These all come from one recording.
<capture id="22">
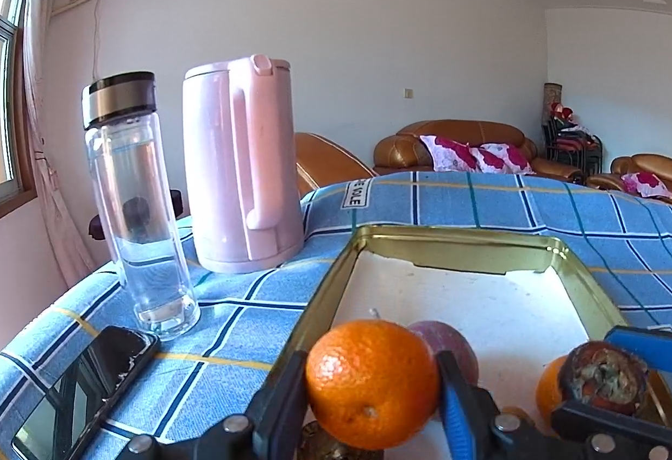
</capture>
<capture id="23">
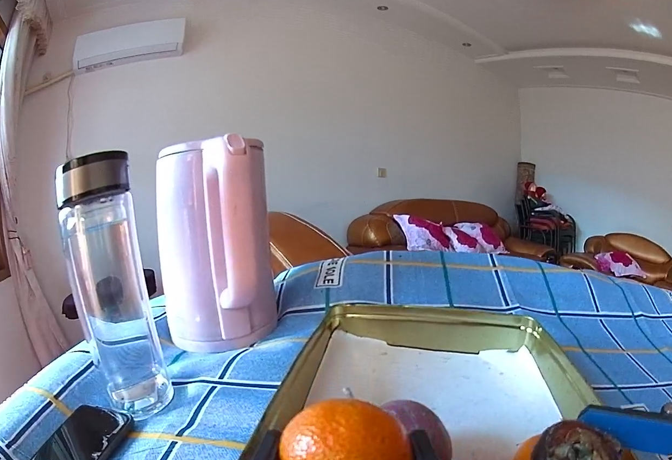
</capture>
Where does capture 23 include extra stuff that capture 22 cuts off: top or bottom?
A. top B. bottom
A
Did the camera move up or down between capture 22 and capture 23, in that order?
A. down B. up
B
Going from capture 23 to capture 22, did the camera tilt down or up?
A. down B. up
A
